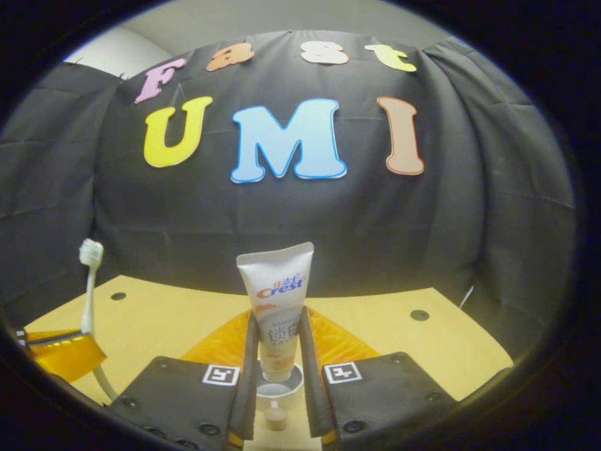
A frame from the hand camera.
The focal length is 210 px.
(1) So is the white toothpaste tube at [277, 300] further from the camera than 60 millimetres, would you say?
Solution: yes
(2) So is the light wooden tabletop at [407, 341] further from the camera than 630 millimetres, would you say?
Solution: no
(3) So is pixel [386, 295] further from the camera than 300 millimetres, would you say?
Solution: yes
(4) So is pixel [289, 108] further from the camera than 1000 millimetres, would you say?
Solution: no
(5) So is pixel [395, 236] further from the camera than 1200 millimetres, would you say?
Solution: no
(6) So is pixel [241, 358] further from the camera than 50 millimetres, would you say?
Solution: yes
(7) Pixel [342, 307] and pixel [395, 238]: which is further from the camera?
Solution: pixel [395, 238]
(8) What is the depth value of pixel [270, 230]? Roughly is fine.
Solution: 602 millimetres
